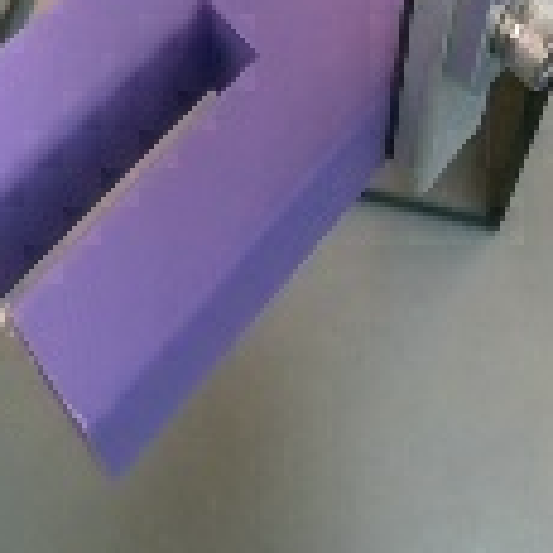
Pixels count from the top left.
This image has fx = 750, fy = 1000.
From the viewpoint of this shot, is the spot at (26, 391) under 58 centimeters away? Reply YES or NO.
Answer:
YES
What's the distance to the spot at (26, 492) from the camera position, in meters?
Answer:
0.261 meters
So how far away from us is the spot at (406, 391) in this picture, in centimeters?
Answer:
27.9 centimeters
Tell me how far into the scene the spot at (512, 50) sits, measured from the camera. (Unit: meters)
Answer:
0.115 meters
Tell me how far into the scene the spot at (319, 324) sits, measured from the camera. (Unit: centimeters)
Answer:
28.8 centimeters
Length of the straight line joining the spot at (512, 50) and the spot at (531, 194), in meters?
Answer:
0.212 meters
